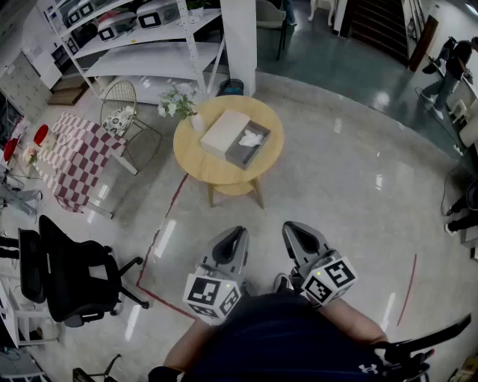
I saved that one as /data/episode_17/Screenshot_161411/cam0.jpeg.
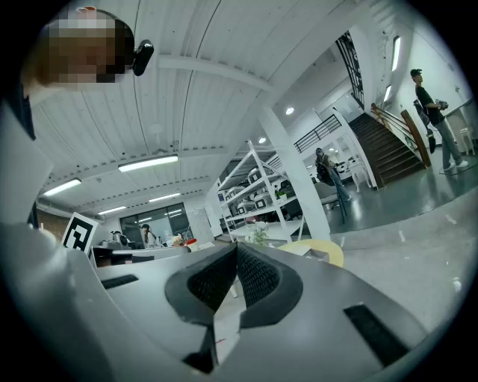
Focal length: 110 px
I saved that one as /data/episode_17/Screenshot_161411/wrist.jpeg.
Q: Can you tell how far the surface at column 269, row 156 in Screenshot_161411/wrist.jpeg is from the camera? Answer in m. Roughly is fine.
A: 2.0
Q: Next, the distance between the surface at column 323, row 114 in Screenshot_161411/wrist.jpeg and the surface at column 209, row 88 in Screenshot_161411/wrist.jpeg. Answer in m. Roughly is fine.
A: 6.7
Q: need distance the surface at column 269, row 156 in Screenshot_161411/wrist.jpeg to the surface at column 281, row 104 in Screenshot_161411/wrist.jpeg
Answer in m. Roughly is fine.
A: 4.7
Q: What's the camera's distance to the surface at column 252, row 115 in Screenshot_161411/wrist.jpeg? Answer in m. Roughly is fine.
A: 2.0
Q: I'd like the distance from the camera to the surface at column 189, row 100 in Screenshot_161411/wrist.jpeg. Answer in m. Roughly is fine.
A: 1.4
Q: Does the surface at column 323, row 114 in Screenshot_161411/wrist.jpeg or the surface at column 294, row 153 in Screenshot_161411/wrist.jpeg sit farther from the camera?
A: surface at column 323, row 114 in Screenshot_161411/wrist.jpeg
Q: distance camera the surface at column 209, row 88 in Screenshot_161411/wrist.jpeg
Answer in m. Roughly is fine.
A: 1.3
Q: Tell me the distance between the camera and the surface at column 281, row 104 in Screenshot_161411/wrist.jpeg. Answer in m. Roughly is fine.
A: 4.6
